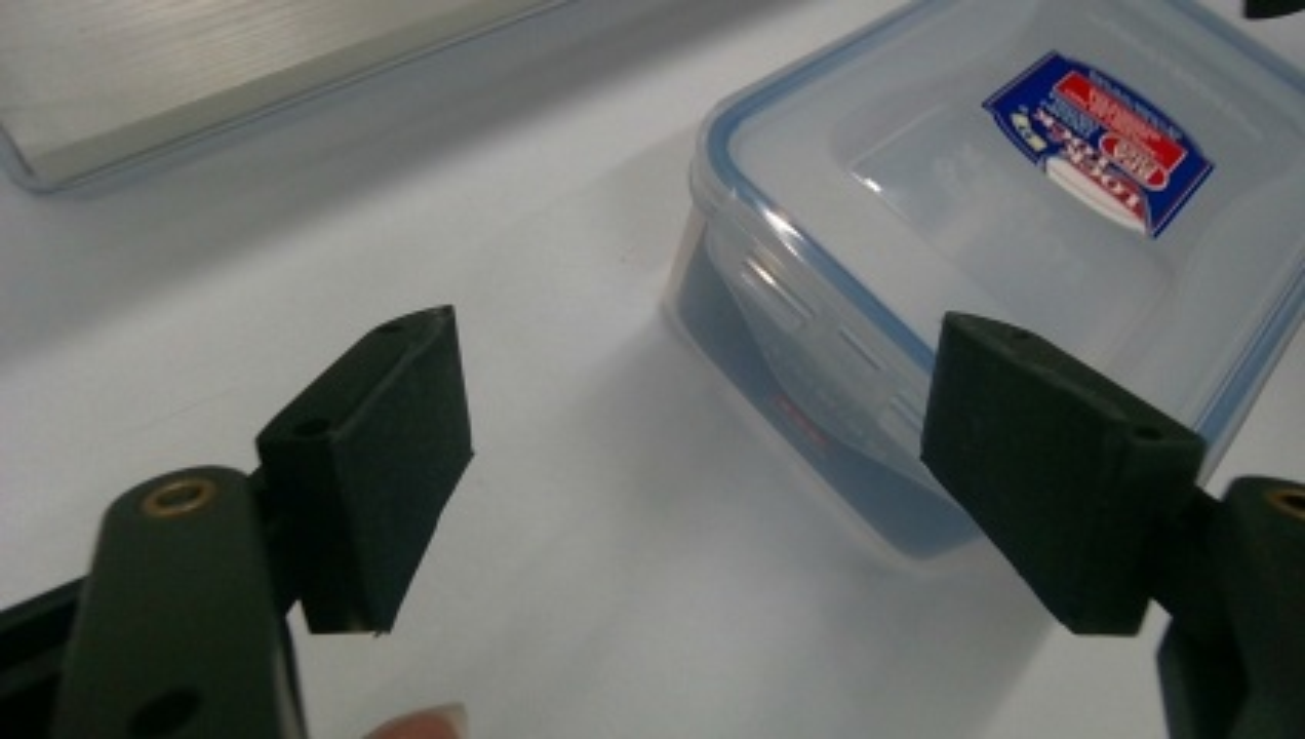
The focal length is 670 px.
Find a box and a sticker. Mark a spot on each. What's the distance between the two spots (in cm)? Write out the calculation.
Box: pixel (1020, 161), depth ≈ 16.1 cm
Sticker: pixel (1106, 146), depth ≈ 16.9 cm
Difference in the image plane ≈ 2.8 cm
Depth difference = 16.9 - 16.1 = 0.8 cm
Total distance = √(difference in the image plane² + depth difference²) = √(2.8² + 0.8²) = 2.9 cm
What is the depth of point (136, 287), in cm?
17.4
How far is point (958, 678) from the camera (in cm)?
16.8
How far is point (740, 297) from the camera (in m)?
0.152
